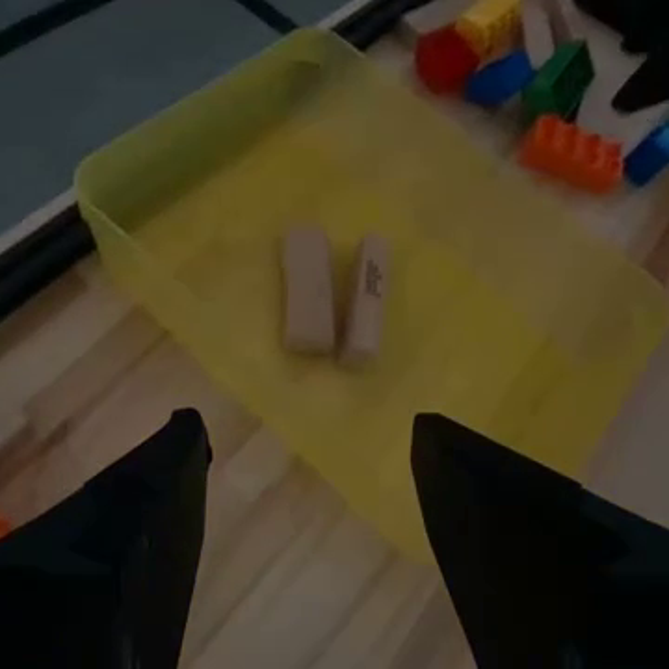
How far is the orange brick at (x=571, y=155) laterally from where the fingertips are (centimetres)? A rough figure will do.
Right 20 centimetres
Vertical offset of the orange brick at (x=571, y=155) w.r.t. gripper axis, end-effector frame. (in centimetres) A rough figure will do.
Up 3 centimetres
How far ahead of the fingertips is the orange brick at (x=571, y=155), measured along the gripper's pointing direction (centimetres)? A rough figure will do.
33 centimetres
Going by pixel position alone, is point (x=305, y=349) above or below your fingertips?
Above
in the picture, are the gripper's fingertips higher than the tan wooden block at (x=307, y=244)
No
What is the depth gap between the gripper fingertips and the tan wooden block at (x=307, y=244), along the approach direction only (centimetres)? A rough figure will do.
24 centimetres
